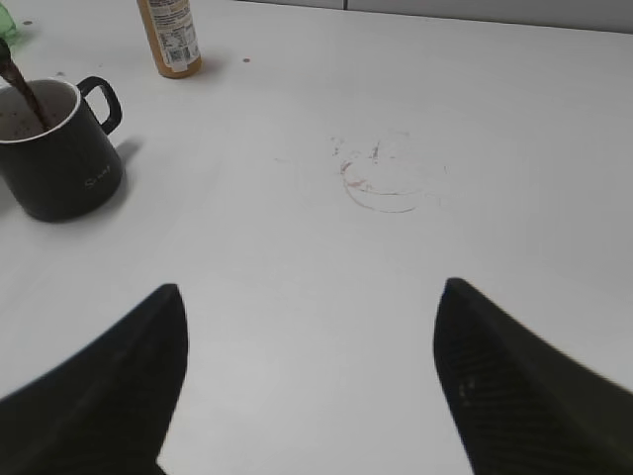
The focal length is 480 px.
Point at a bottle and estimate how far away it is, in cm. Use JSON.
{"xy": [168, 20], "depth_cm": 49.4}
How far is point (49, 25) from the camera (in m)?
0.622
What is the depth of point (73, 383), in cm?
7.7
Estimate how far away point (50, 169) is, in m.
0.370
